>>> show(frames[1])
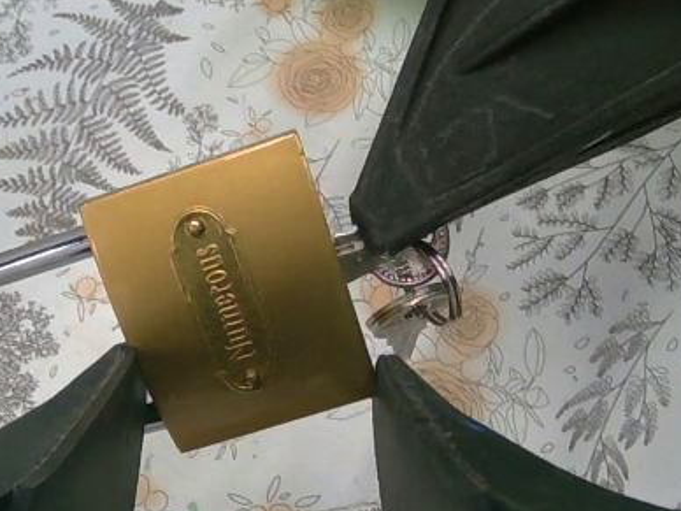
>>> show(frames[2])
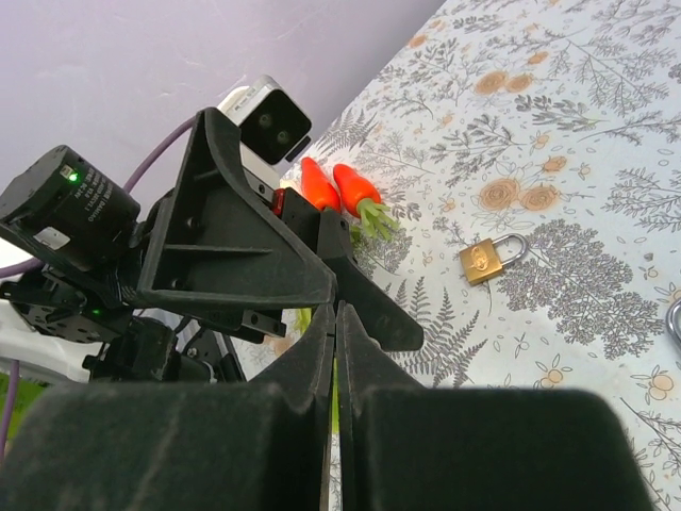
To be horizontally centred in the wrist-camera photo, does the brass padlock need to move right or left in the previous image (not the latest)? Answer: Right.
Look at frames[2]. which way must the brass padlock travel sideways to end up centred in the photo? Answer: Left.
